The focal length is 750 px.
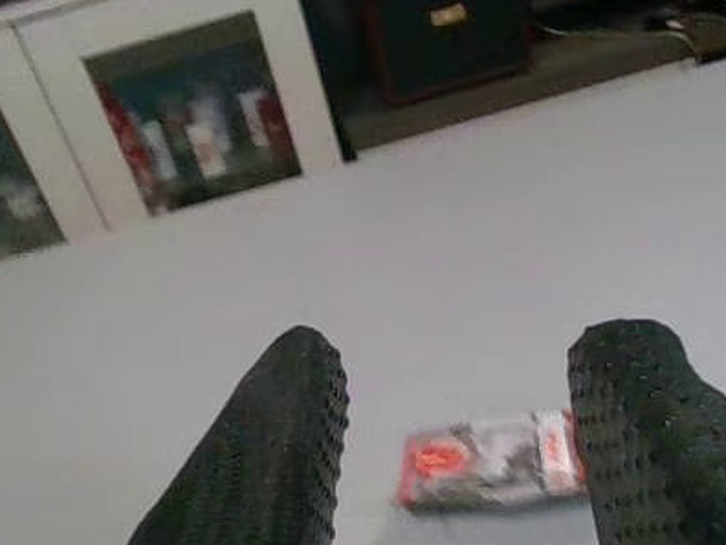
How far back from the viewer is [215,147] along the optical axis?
1192mm

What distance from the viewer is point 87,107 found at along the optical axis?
43.07 inches

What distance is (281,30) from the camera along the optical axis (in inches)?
42.71

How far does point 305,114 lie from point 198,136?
6.78 inches

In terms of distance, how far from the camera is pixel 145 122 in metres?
1.151

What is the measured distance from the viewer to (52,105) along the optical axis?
108.6 centimetres

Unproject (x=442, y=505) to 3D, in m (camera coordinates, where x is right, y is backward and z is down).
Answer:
(0.031, -0.282, 0.089)

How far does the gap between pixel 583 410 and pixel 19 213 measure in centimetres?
122.3

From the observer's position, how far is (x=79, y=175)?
113.6 centimetres

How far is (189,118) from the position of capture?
1.165 metres

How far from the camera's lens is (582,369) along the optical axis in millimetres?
94

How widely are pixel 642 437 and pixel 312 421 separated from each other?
0.033m

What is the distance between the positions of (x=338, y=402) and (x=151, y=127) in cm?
113.5

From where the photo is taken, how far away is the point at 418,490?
0.917 ft

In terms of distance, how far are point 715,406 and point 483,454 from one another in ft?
0.711

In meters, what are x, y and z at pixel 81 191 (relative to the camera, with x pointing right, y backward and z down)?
(-0.421, -1.148, -0.120)

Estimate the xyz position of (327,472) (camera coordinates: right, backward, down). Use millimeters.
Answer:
(-4, -80, 22)
